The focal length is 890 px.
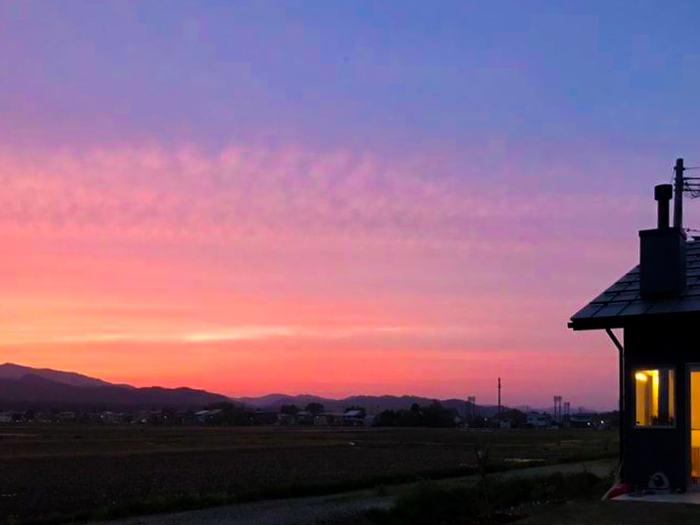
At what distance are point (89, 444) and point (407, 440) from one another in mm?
22362

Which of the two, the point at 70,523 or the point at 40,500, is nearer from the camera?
the point at 70,523

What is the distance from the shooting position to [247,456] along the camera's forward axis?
124ft

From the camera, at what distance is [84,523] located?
14448mm

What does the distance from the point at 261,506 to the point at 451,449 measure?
30896mm

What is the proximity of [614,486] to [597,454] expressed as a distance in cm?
2360

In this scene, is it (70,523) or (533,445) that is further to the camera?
(533,445)

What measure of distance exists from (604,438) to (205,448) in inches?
1253

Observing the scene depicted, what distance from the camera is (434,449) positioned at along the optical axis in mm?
46691

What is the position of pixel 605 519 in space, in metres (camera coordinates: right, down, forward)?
(3.07, 3.09, 10.53)

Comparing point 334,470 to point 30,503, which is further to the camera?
point 334,470

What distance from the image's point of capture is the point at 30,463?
31.9 metres

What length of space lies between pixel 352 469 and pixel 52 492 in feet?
35.6

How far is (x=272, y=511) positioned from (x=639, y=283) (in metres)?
7.61

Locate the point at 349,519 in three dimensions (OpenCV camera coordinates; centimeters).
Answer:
(-1, 429, 1467)

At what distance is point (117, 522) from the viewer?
14.4m

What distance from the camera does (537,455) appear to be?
126 ft

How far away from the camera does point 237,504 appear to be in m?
17.4

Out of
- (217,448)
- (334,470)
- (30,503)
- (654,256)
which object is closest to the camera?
(654,256)

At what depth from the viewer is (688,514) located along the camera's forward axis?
34.6 feet

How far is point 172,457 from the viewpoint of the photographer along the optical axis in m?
37.0

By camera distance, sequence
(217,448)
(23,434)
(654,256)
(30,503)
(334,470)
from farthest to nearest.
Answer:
(23,434)
(217,448)
(334,470)
(30,503)
(654,256)

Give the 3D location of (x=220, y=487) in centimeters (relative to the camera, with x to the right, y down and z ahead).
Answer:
(-321, 557, 2185)
